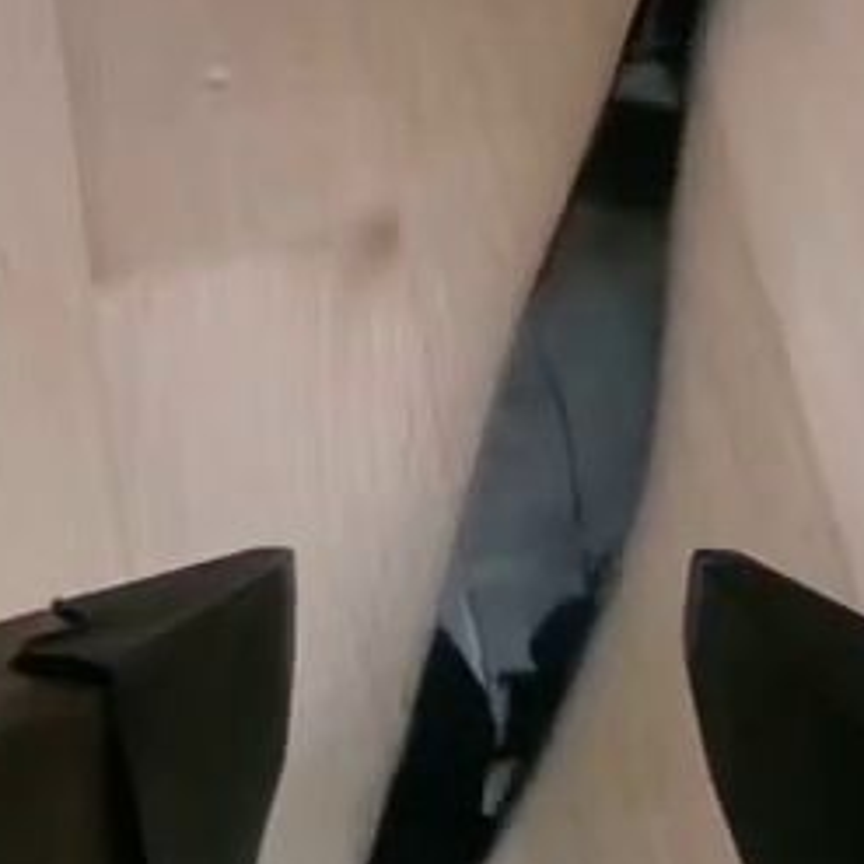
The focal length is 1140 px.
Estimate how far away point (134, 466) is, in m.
0.162
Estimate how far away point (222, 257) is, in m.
0.166
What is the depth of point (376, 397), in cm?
15.6
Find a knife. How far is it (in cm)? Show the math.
Pixel: (557, 484)
Edge pixels: (516, 339), (654, 376)
Size in the image = √((654 - 516)² + (376 - 339)²) = 143 px
Physical size ≈ 1.9 cm
Depth = focal length · physical size / size in the image = 1140 · 1.9 / 143 = 15.1 cm
